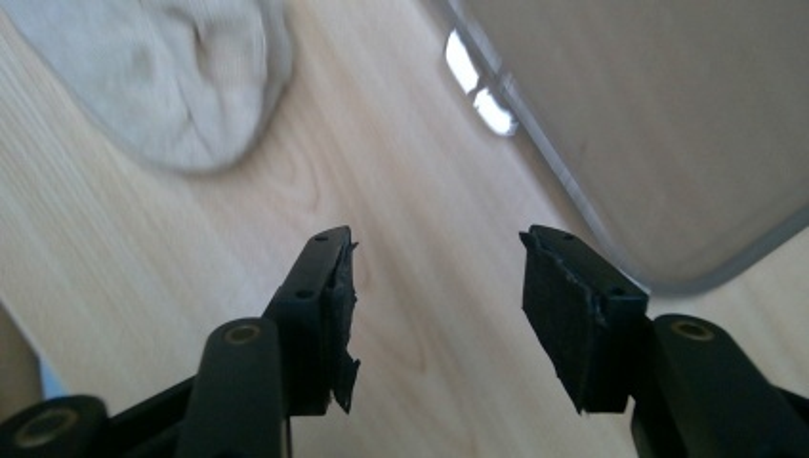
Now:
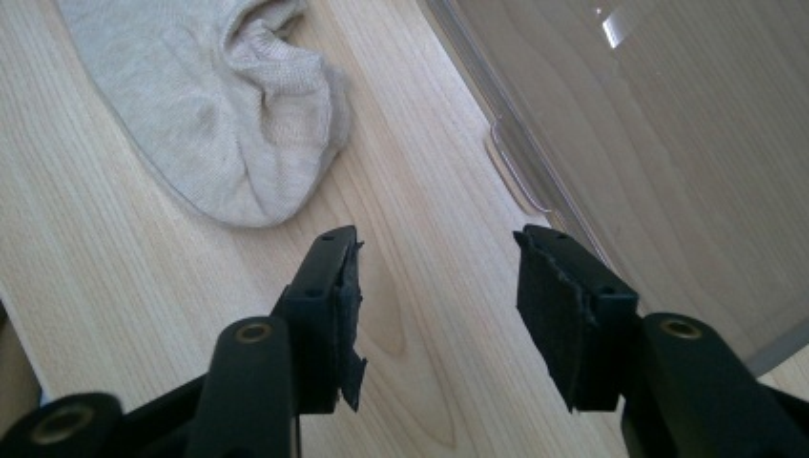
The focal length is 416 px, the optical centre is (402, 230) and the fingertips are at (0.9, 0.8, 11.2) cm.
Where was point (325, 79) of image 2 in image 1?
[258, 7]
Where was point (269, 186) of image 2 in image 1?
[215, 127]
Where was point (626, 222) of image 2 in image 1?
[592, 138]
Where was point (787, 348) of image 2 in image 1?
[758, 251]
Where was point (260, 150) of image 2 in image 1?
[200, 90]
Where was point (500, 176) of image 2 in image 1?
[455, 100]
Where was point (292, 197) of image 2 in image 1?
[240, 138]
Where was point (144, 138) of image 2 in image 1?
[82, 87]
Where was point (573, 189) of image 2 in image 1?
[534, 106]
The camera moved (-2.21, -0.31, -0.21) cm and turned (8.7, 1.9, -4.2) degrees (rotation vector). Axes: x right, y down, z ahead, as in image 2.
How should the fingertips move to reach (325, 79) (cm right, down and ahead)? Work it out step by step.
Same point in image 1: (258, 7)
Lens distortion: small
Corrected for the turn = (258, 7) rotated by (-8.7, -1.9, 4.2) degrees = (266, 71)
Disparity in x = 266 - 325 = -59 px
Pixels from centre = 266 - 402 = -136 px
Depth = (focal length × move right - pixels from centre × move ahead) / disparity = (416 × (-2.21) - (-136) × (-0.21)) / (-59) = (-919.36 - 28.56) / (-59) = -947.92 / (-59) = 16.1 cm
Right of the camera = (x - centre x) × depth / focal length = (325 - 402) × 16.1 / 416 = -3.0 cm
Down from the camera = (y - centre y) × depth / focal length = (79 - 230) × 16.1 / 416 = -5.8 cm
From the fingertips = (right, down, depth) - fingertips = (-3.0, -5.8, 16.1) - (0.9, 0.8, 11.2) = (-3.9, -6.6, 4.9) cm
Between the fingers? no
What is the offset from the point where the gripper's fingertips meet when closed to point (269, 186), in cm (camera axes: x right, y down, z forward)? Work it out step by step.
Same point in image 1: (215, 127)
Lens distortion: small
Corrected for the turn = (215, 127) rotated by (-8.7, -1.9, 4.2) degrees = (209, 177)
Disparity in x = 209 - 269 = -60 px
Pixels from centre = 209 - 402 = -193 px
Depth = (focal length × move right - pixels from centre × move ahead) / disparity = (416 × (-2.21) - (-193) × (-0.21)) / (-60) = (-919.36 - 40.53) / (-60) = -959.89 / (-60) = 16.0 cm
Right of the camera = (x - centre x) × depth / focal length = (269 - 402) × 16.0 / 416 = -5.1 cm
Down from the camera = (y - centre y) × depth / focal length = (186 - 230) × 16.0 / 416 = -1.7 cm
From the fingertips = (right, down, depth) - fingertips = (-5.1, -1.7, 16.0) - (0.9, 0.8, 11.2) = (-6.0, -2.5, 4.8) cm
Between the fingers? no
